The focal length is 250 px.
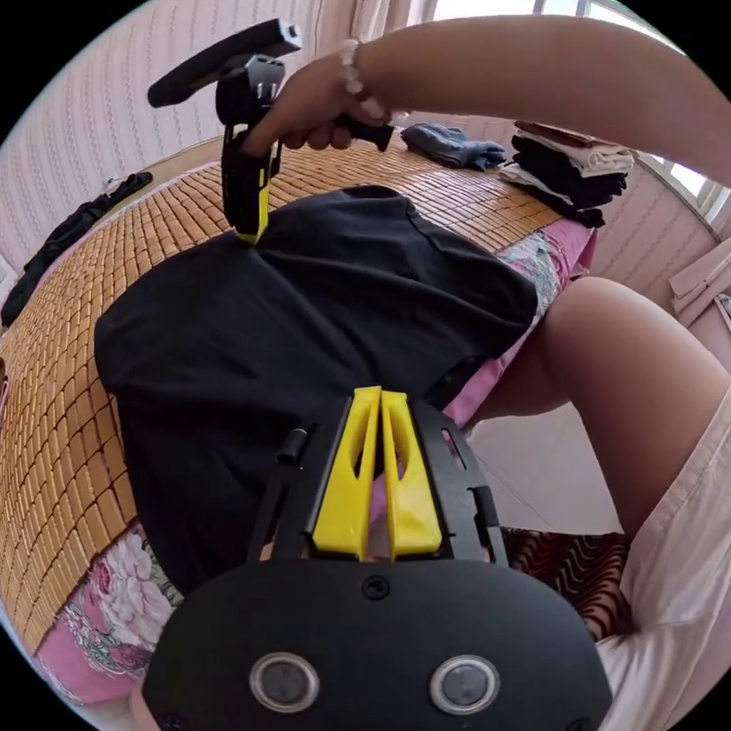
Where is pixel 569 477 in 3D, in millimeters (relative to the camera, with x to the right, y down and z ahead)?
(694, 371, 627)

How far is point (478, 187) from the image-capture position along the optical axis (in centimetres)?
46.8

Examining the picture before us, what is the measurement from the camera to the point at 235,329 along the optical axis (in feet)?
0.647

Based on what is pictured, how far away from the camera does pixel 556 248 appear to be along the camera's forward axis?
362mm

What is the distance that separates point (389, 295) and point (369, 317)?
2.8cm

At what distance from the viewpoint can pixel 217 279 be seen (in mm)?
221

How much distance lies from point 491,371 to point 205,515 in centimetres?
27.5

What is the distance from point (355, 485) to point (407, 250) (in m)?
0.238

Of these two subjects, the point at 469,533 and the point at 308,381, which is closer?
the point at 469,533

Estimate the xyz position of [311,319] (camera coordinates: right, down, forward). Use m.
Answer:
(-0.044, -0.038, 0.204)

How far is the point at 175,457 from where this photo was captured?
146 mm

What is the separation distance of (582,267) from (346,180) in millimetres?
963

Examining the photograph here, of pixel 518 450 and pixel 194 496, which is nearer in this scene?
pixel 194 496

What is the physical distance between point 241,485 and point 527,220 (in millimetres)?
607

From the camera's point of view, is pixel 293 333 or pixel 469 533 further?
pixel 293 333

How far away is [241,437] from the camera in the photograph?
16.1cm

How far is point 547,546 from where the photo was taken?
22.9cm

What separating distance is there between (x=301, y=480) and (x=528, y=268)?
1.282 ft

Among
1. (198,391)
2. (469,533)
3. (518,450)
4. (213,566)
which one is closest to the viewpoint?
(469,533)

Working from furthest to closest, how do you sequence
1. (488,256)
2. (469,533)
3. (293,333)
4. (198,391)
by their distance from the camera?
(488,256), (293,333), (198,391), (469,533)

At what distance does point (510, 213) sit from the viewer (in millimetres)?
402

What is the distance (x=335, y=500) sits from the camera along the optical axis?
68 millimetres

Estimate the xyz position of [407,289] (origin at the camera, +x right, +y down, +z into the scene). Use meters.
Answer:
(0.036, -0.068, 0.217)
